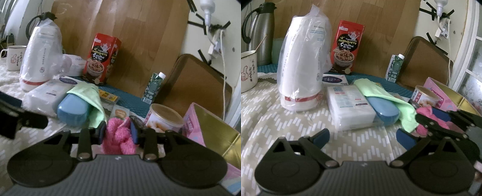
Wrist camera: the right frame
Q: For the patterned tablecloth at (x=271, y=117) and the surface at (x=413, y=111), which is farther from the camera?
[A] the patterned tablecloth at (x=271, y=117)
[B] the surface at (x=413, y=111)
A: [B]
Q: Estimate how far from the lens the surface at (x=409, y=33) is.
[A] 42.8 cm
[B] 192.1 cm
[C] 90.6 cm
[D] 20.2 cm
A: [A]
Q: Distance of the surface at (x=411, y=186) from the lens?
[A] 5.7 cm
[B] 3.9 cm
A: [B]
Q: which one closer to camera, the surface at (x=293, y=129) or the surface at (x=425, y=68)?
[A] the surface at (x=293, y=129)
[B] the surface at (x=425, y=68)
A: [A]
Q: In this picture, how far from the camera is the surface at (x=354, y=95)?
[A] 9.9 cm
[B] 4.9 cm
[C] 19.9 cm
[D] 2.4 cm
A: [C]
Q: What distance is the surface at (x=378, y=151) from the camera at?
[A] 15.5 cm
[B] 30.2 cm
A: [A]
